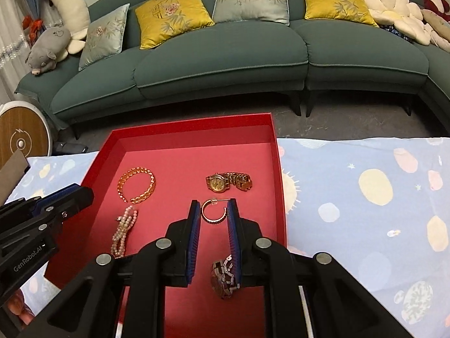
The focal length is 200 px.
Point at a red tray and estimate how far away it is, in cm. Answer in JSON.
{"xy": [181, 152], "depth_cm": 28.4}
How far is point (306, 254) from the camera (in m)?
0.154
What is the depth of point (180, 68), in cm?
70.2
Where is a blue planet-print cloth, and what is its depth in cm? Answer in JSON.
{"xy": [341, 205], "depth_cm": 17.6}
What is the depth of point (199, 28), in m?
0.895
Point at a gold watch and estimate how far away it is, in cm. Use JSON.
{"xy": [220, 182], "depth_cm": 22.2}
